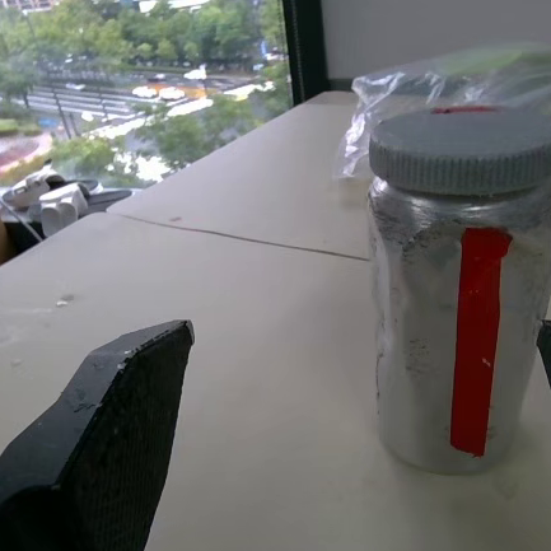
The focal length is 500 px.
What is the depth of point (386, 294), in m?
0.120
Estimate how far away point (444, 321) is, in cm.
11.1
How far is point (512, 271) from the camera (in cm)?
9.9
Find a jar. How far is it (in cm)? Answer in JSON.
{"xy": [465, 311], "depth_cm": 10.7}
